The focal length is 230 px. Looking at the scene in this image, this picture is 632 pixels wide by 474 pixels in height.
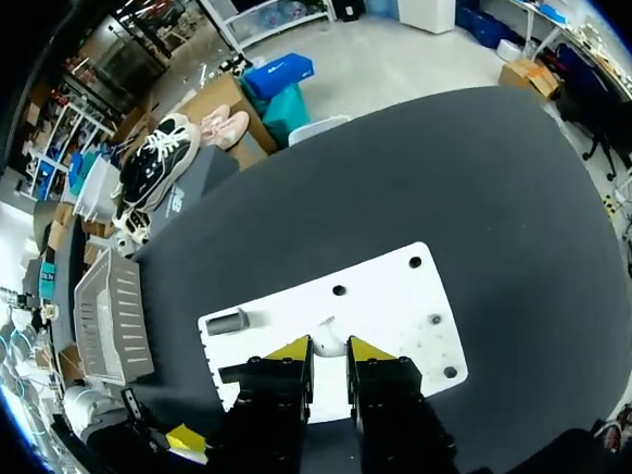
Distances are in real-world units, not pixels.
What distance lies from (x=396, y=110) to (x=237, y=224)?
27.5cm

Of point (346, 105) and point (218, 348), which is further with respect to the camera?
point (346, 105)

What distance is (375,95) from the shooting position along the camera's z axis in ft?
4.097

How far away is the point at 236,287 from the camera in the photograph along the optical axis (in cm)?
27.2

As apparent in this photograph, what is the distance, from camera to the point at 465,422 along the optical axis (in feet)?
0.490

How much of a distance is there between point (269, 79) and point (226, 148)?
552 millimetres

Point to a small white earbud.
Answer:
(328, 337)

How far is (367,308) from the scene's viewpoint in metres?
0.214

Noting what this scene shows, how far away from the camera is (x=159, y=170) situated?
0.496 meters

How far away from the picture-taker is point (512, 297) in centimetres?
17.5

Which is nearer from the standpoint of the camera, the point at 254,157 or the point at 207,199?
the point at 207,199

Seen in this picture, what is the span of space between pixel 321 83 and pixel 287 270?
5.408 ft

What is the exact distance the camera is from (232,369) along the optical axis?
21.3 cm

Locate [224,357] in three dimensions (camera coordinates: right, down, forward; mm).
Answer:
(-119, 149, 244)

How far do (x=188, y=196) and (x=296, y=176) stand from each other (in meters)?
0.402

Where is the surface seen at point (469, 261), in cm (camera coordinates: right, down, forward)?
(16.1, 2.4, 20.1)

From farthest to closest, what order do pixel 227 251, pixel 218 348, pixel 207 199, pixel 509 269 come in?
pixel 207 199, pixel 227 251, pixel 218 348, pixel 509 269

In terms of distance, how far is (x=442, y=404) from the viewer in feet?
0.546

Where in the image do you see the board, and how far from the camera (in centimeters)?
(391,304), 20.8 centimeters
